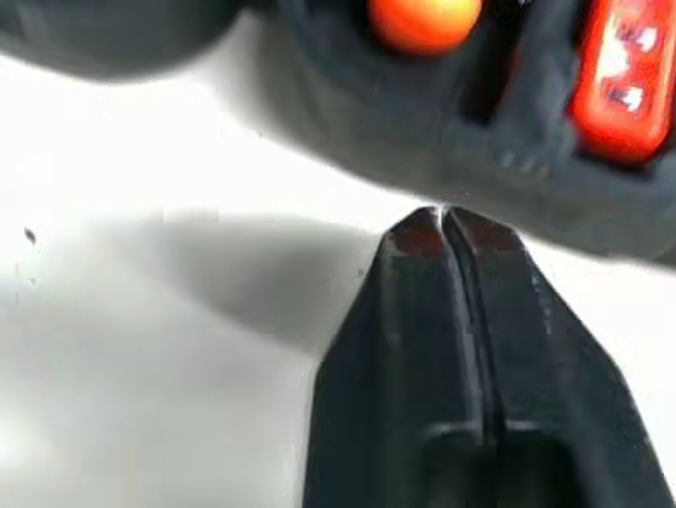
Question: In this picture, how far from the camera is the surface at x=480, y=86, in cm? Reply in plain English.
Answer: In this image, the depth of the surface at x=480, y=86 is roughly 12.3 cm.

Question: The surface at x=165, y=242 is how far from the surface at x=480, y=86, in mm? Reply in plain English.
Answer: Measured in 3D, the distance from the surface at x=480, y=86 to the surface at x=165, y=242 is 62 mm.

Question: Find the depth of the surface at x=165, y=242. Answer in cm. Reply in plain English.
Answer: The range from the camera to the surface at x=165, y=242 is 12.1 cm.

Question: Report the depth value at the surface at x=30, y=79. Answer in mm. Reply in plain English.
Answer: The camera is separated from the surface at x=30, y=79 by 131 mm.

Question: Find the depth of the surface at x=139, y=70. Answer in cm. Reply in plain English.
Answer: The z-distance from the camera to the surface at x=139, y=70 is 12.7 cm.

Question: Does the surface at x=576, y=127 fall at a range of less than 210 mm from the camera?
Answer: Yes

